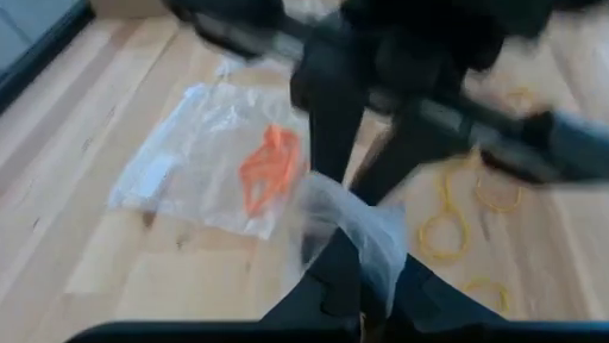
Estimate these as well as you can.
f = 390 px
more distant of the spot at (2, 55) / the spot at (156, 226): the spot at (2, 55)
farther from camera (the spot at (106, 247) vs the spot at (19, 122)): the spot at (19, 122)
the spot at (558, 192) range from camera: 28.0 cm
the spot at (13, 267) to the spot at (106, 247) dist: 6.9 cm
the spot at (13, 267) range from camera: 29.4 cm
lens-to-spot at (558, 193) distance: 28.0 cm
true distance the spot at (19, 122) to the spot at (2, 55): 219.0 cm
